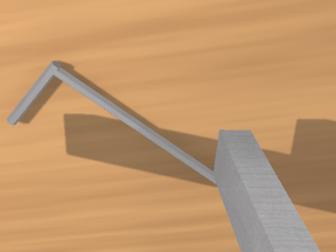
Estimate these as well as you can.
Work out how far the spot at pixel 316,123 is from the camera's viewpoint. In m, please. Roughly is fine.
0.16 m
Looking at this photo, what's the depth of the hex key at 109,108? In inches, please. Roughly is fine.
6 in
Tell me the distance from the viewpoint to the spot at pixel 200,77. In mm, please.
150 mm
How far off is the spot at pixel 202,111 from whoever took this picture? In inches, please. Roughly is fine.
6 in
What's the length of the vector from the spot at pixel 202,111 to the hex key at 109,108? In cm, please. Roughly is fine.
3 cm
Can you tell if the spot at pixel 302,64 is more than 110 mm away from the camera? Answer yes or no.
yes
